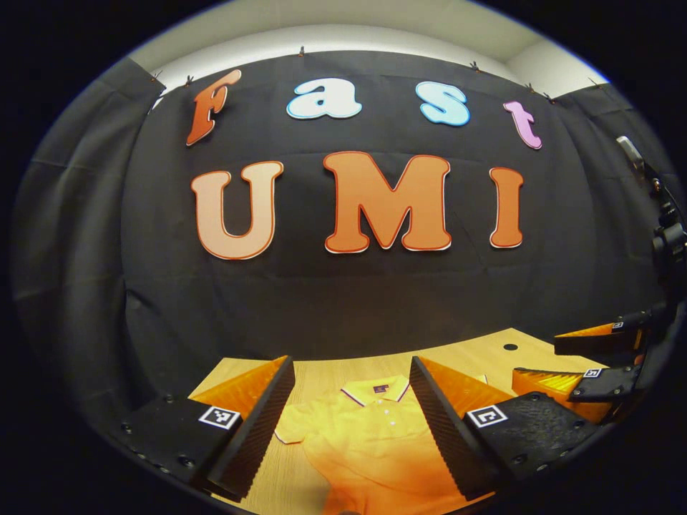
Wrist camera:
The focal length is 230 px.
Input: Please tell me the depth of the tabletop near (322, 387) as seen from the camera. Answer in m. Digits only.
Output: 0.522
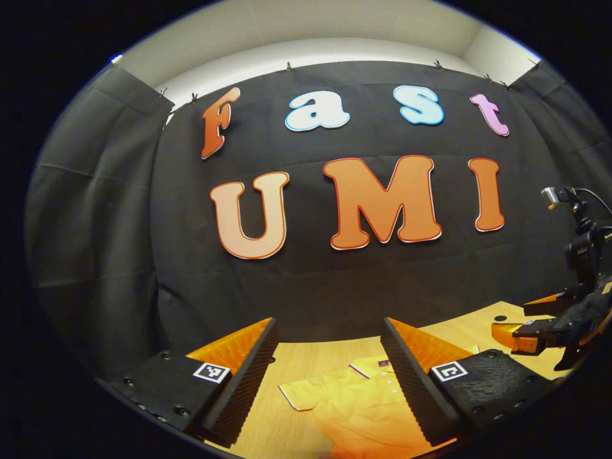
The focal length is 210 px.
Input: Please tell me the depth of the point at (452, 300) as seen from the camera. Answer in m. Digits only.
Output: 0.578
